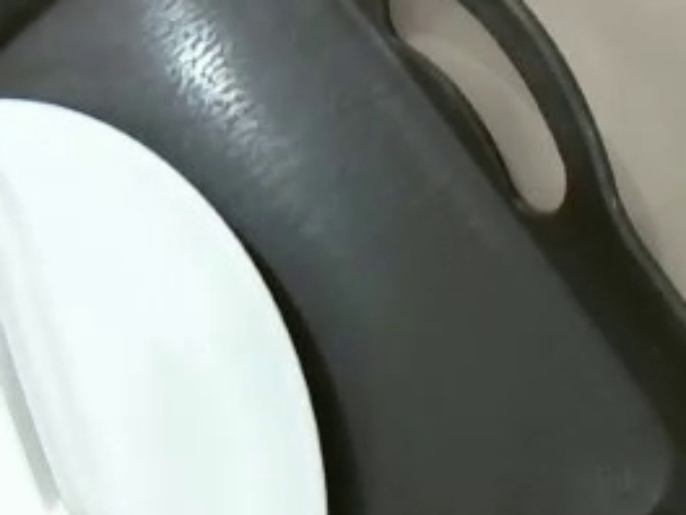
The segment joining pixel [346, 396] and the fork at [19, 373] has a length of 104 mm.
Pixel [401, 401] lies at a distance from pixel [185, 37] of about 137 mm.
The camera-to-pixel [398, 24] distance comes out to 288 mm.
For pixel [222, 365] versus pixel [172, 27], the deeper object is pixel [172, 27].
